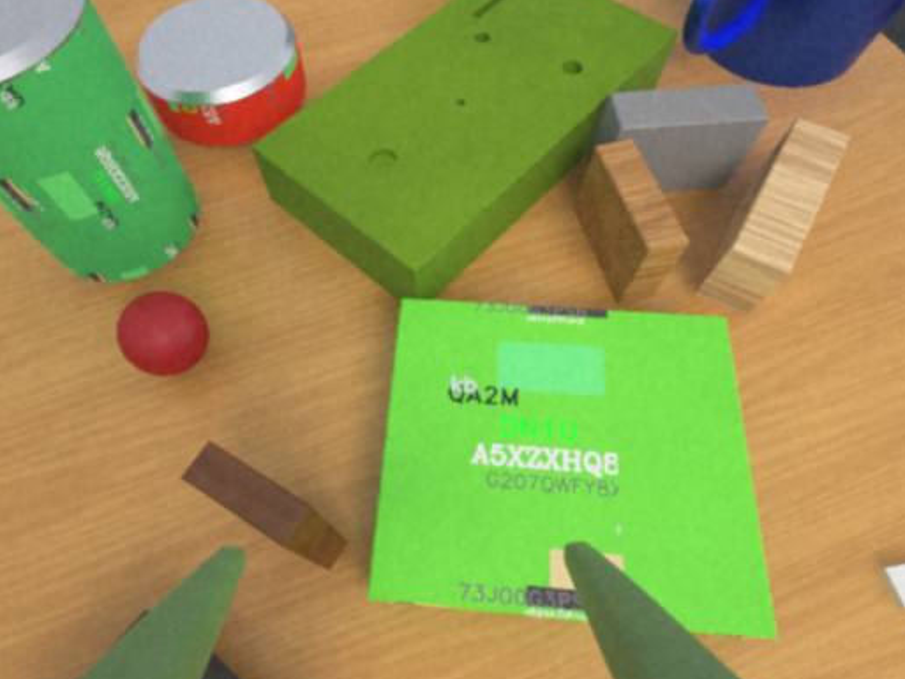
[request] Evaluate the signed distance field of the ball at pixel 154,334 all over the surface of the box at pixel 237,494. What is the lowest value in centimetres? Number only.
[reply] 6.4
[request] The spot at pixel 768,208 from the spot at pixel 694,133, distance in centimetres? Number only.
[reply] 4.7
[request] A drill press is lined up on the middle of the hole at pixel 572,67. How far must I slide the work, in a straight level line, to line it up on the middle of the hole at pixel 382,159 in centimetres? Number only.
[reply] 10.7
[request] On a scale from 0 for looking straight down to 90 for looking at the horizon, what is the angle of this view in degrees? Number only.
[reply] 28
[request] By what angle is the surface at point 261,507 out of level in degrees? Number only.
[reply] 0
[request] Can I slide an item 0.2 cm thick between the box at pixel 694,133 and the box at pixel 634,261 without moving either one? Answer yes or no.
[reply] yes
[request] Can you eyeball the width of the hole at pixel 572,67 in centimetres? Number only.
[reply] 1.0
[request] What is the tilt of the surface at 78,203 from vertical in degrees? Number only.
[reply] 0
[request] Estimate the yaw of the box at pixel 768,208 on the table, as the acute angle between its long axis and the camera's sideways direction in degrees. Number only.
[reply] 59
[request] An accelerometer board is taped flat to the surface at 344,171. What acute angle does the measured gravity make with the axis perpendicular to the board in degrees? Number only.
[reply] 0
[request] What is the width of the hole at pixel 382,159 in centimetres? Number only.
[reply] 1.3
